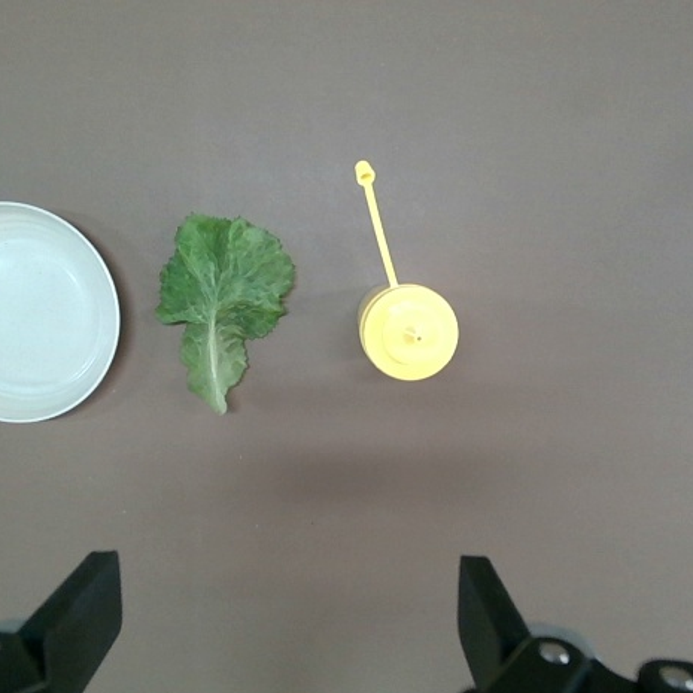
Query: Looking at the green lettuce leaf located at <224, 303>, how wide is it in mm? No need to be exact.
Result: Around 112 mm
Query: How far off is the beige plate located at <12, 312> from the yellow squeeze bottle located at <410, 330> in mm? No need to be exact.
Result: Around 386 mm
